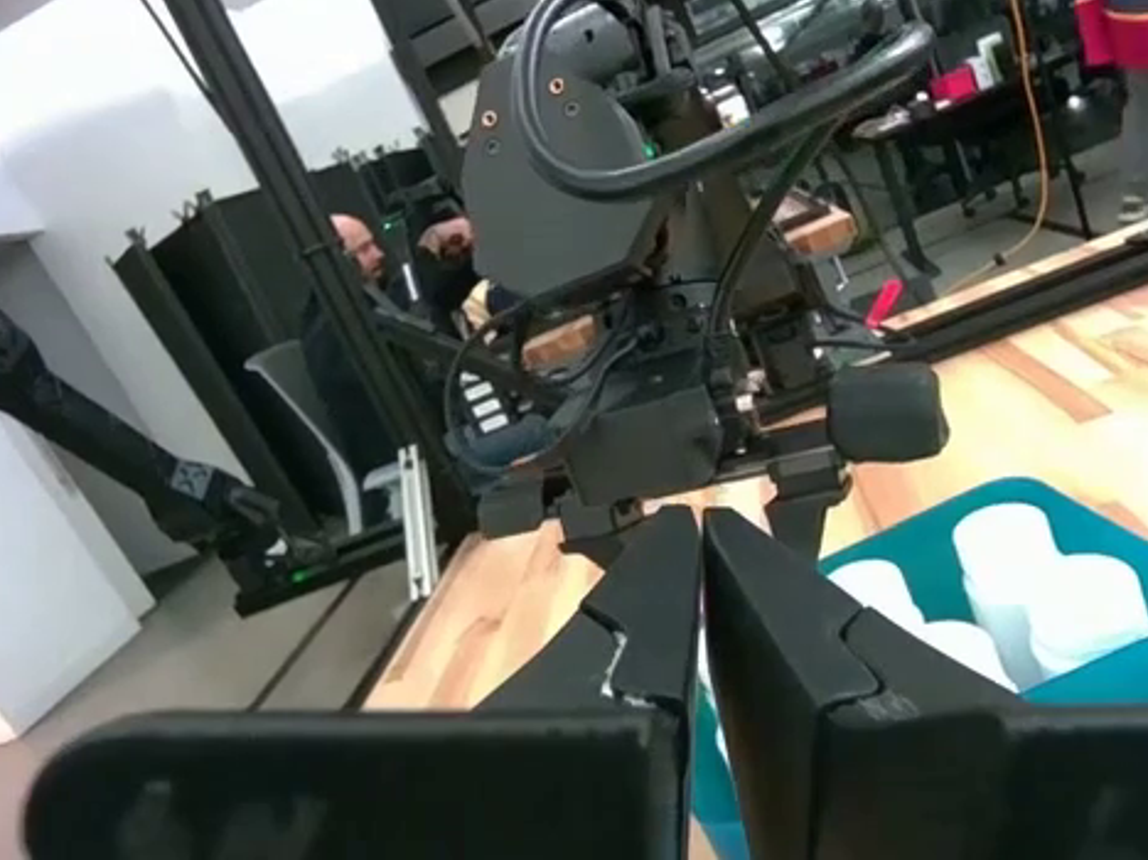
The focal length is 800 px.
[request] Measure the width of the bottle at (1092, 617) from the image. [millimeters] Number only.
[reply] 37
